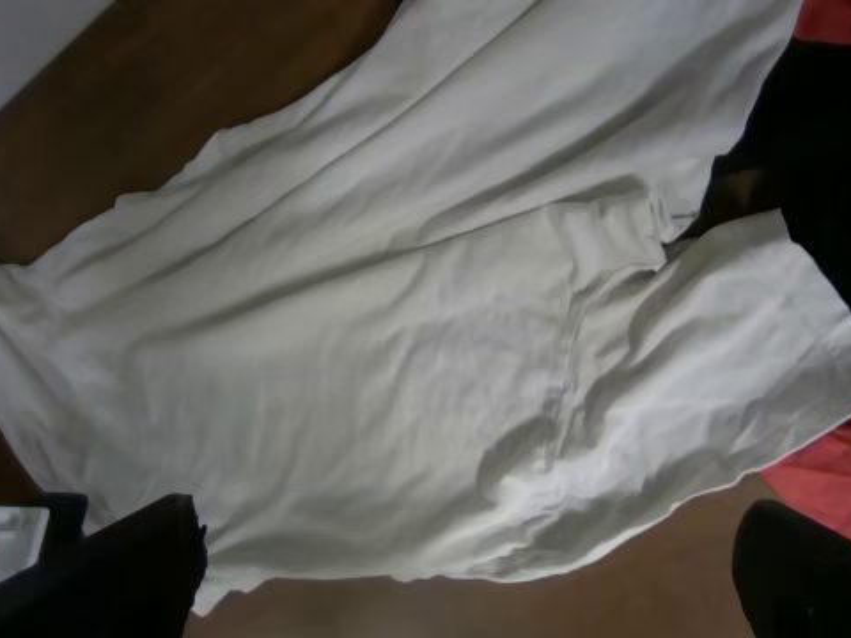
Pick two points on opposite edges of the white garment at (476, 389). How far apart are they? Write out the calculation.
Actual size ≈ 36.6 cm
Edge pixels: (318, 90), (571, 567)
Size in the image = √((571 - 318)² + (567 - 90)²) = 540 px
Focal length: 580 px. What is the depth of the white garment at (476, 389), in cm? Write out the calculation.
Depth = focal length · actual size / size in the image = 580 · 36.6 / 540 = 39.3 cm
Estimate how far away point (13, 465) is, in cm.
50.7
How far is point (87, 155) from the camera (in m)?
0.441
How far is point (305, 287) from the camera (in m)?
0.411
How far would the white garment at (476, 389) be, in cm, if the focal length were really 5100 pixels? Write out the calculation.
Depth = focal length · actual size / size in the image = 5100 · 36.6 / 540 = 345.7 cm
